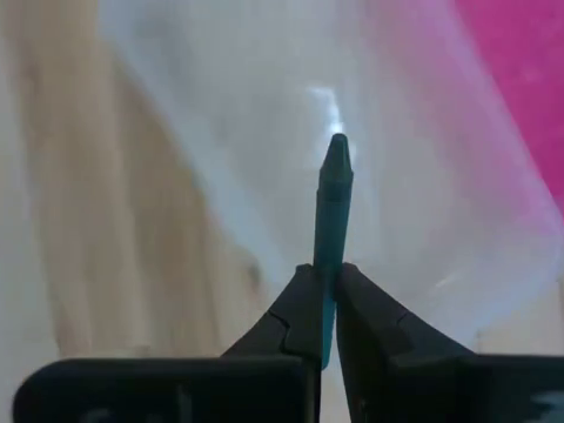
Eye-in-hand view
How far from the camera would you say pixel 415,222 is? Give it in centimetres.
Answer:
21.1 centimetres
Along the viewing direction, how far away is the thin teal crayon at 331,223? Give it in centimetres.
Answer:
9.8 centimetres
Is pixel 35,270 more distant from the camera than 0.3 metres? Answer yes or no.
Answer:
no
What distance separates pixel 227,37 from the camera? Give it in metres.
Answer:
0.193 metres
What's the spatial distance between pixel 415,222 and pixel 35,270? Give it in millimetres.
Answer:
198 millimetres
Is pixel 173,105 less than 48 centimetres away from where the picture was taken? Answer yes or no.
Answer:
yes
